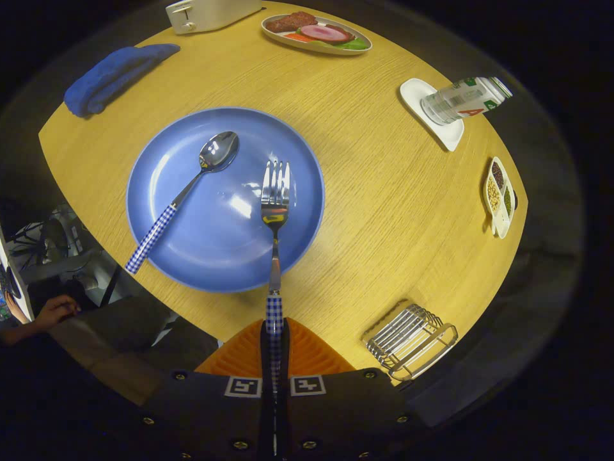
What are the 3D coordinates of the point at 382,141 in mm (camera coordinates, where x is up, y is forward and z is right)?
(132, 240, 102)

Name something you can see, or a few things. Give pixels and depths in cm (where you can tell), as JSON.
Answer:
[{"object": "fork", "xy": [275, 193], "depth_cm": 18.3}, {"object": "wire cutlery holder", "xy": [412, 339]}, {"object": "plate", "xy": [169, 255], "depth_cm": 18.2}]

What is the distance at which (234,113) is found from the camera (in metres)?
0.17

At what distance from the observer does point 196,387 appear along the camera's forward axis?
0.05 meters

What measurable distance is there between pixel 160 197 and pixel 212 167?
68mm

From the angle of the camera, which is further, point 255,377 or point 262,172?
point 262,172

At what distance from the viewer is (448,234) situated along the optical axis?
27.3 centimetres

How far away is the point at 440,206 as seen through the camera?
0.27 metres

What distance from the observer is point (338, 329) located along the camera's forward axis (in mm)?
249

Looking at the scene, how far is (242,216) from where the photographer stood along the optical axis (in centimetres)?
20.6

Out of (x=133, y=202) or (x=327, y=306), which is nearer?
(x=133, y=202)

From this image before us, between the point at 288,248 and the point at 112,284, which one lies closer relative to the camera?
the point at 288,248

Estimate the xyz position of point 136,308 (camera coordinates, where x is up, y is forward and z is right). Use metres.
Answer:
(-0.224, 0.361, -0.420)

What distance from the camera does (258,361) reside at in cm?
8.1

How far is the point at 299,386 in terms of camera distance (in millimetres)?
58

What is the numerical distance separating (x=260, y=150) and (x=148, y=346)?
1.684 ft

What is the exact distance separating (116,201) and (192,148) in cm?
12.5

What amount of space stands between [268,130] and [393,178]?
6.41 inches
